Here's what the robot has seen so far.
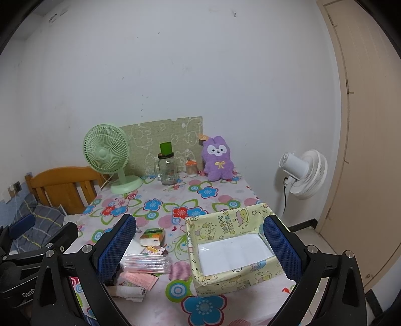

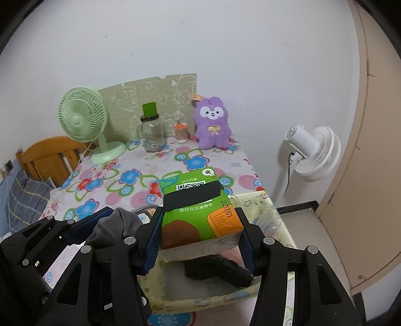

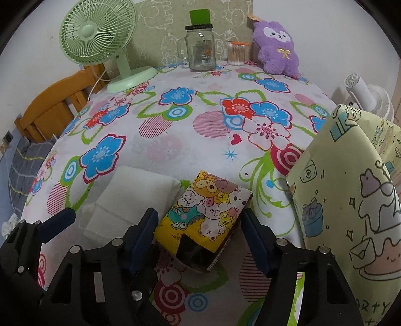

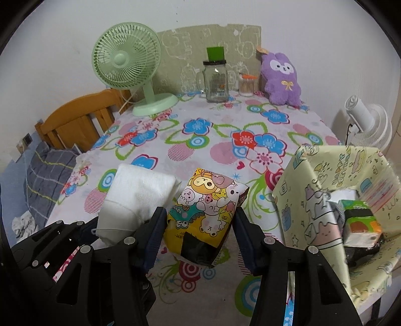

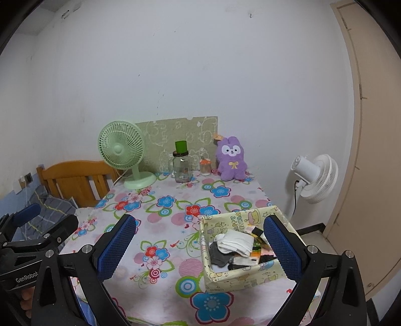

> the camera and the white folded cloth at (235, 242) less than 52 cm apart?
Yes
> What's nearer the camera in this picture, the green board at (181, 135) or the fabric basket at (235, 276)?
fabric basket
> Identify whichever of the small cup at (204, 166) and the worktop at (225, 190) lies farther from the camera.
small cup
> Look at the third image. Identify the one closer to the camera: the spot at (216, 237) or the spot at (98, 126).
spot at (216, 237)
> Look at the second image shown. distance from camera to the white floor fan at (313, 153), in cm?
54.7
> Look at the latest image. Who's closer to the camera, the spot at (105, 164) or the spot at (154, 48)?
spot at (154, 48)
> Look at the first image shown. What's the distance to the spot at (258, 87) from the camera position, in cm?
68.2
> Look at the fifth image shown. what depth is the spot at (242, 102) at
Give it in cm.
69.7
